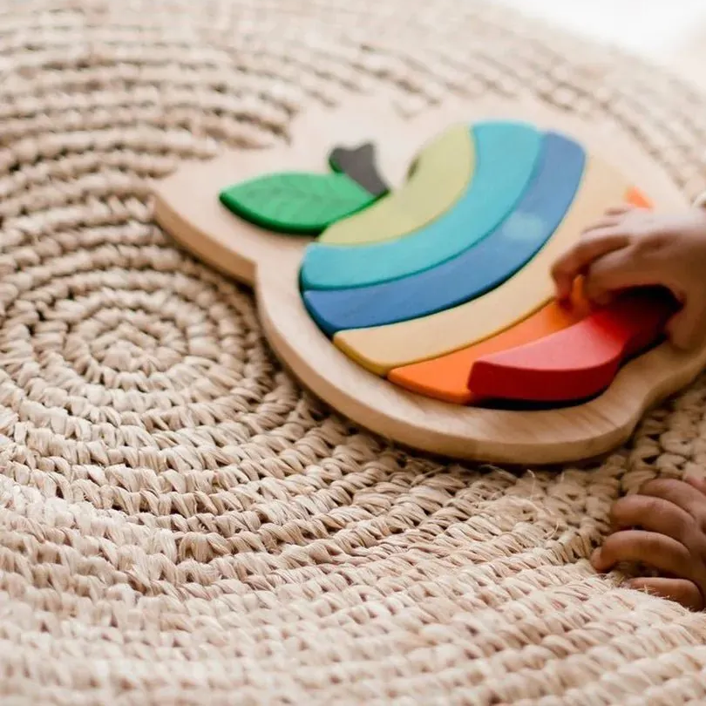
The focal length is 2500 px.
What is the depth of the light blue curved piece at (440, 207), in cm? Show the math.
Edge pixels: (318, 290), (521, 122)
Real size ≈ 12.3 cm
Size in pixels = √((521 − 318)² + (290 − 122)²) = 264 px
Depth = focal length × real size ÷ size in pixels = 2500 × 12.3 ÷ 264 = 116.5 cm
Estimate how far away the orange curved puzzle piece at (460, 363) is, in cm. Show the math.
Edge pixels: (404, 388), (586, 301)
Real size ≈ 9.0 cm
Size in pixels = √((586 − 404)² + (388 − 301)²) = 202 px
Depth = focal length × real size ÷ size in pixels = 2500 × 9.0 ÷ 202 = 111.4 cm
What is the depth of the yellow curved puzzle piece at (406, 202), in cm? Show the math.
Edge pixels: (328, 244), (468, 126)
Real size ≈ 8.7 cm
Size in pixels = √((468 − 328)² + (244 − 126)²) = 183 px
Depth = focal length × real size ÷ size in pixels = 2500 × 8.7 ÷ 183 = 118.9 cm
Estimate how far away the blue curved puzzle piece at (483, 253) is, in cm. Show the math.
Edge pixels: (319, 326), (585, 152)
Real size ≈ 14.6 cm
Size in pixels = √((585 − 319)² + (326 − 152)²) = 318 px
Depth = focal length × real size ÷ size in pixels = 2500 × 14.6 ÷ 318 = 114.8 cm
